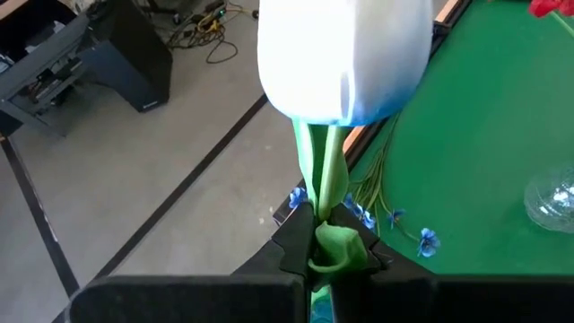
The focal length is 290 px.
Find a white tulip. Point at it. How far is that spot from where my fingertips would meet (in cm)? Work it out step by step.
Where the fingertips would meet: at (316, 215), depth ≈ 11.0 cm
White tulip: at (343, 56), depth ≈ 7.4 cm
Ahead = object depth - fingertip depth = 7.4 - 11.0 = -3.6 cm
Right of the fingertips ≈ 0.4 cm
Down from the fingertips ≈ -4.7 cm
Total distance = √(ahead² + right² + down²) = √((-3.6)² + 0.4² + (-4.7)²) = 5.9 cm
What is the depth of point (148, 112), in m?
2.173
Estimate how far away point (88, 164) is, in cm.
207.6
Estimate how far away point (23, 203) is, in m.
2.091
